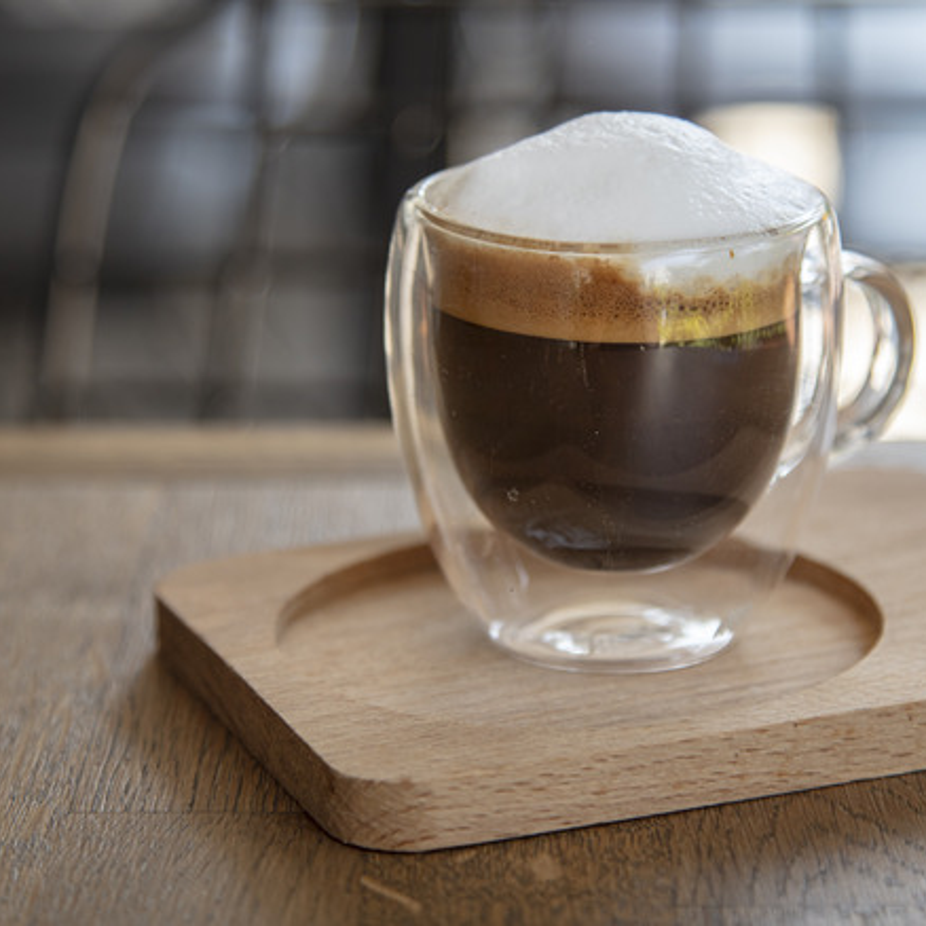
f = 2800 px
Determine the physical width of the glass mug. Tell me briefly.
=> I'd estimate 8.1cm.
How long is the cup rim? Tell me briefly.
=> Best guess, 7.9cm.
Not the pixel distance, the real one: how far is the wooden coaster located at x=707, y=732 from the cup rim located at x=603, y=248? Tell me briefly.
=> I get 8.8cm.
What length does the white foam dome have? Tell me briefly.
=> Maybe 7.0cm.
